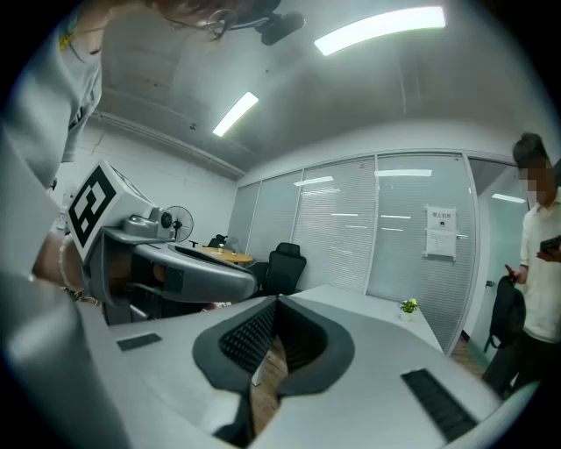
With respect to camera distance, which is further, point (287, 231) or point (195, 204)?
point (195, 204)

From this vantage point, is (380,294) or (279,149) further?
(279,149)

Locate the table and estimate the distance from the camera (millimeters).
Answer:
(359, 308), 801 millimeters

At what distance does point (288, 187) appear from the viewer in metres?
2.123

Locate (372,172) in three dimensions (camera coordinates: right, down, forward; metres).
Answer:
(1.077, -0.642, 1.306)

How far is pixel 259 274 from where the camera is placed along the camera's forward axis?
66.53 inches

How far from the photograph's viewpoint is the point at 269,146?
2.723 meters

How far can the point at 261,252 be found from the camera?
87.62 inches

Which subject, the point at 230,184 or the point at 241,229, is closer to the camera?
the point at 241,229

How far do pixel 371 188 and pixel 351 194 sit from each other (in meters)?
0.244

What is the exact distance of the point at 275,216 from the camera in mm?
2182

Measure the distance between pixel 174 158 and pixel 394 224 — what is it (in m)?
4.025

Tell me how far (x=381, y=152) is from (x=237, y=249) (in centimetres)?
292.8

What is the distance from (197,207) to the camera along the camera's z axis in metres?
2.713

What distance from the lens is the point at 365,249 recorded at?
1.239 metres

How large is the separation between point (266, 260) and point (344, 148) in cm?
205.3

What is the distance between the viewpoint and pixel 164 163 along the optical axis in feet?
7.082

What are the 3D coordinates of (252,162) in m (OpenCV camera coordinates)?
(-0.740, -1.624, 3.103)
